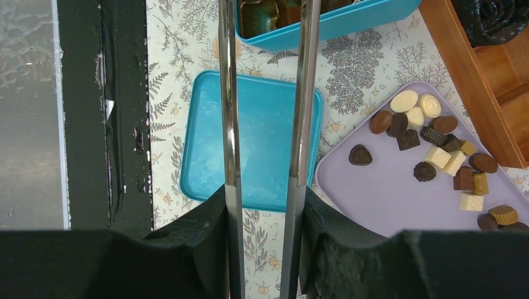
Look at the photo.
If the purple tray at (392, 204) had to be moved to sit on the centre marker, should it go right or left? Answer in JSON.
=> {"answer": "left"}
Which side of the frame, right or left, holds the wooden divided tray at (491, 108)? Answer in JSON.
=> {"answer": "right"}
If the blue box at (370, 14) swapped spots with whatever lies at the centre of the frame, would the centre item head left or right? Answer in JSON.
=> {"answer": "right"}
